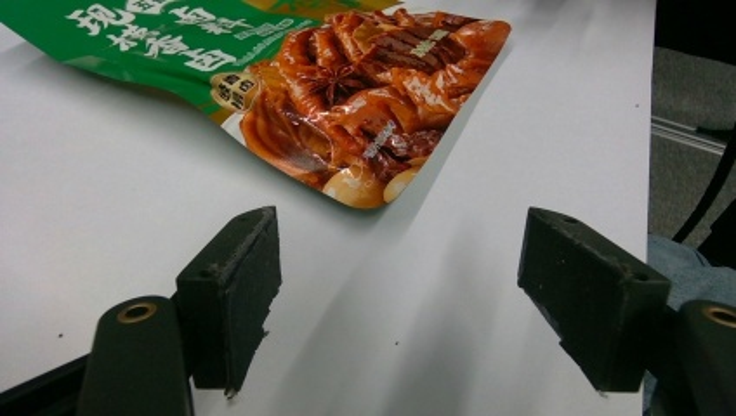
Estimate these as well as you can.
pixel of the pouch	<348, 96>
